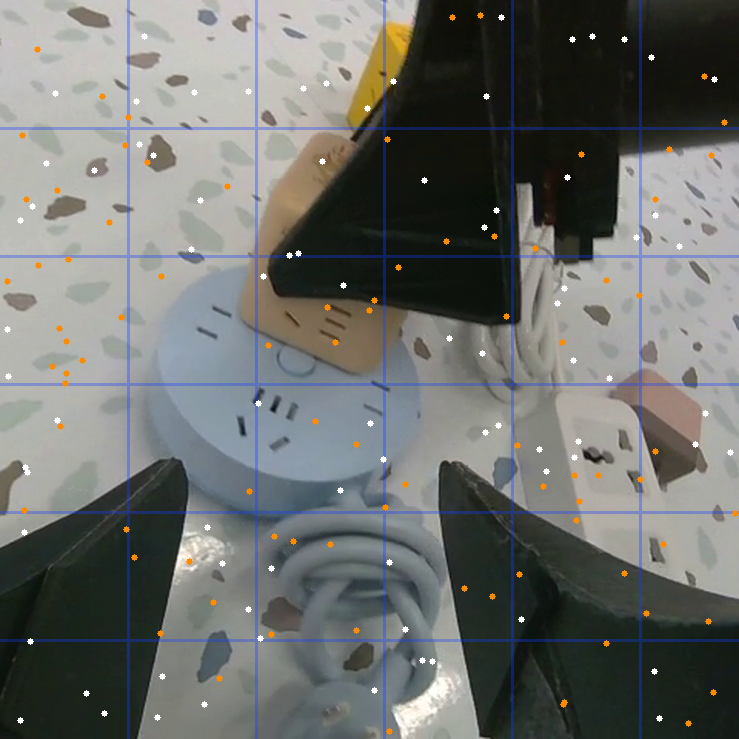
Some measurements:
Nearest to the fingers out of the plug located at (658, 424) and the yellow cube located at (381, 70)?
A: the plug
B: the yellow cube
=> A
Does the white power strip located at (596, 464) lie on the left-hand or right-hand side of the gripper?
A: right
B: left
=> A
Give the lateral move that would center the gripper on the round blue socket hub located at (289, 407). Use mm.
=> 10 millimeters to the left
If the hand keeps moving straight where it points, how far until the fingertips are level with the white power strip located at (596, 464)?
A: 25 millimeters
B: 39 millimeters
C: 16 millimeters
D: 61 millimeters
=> D
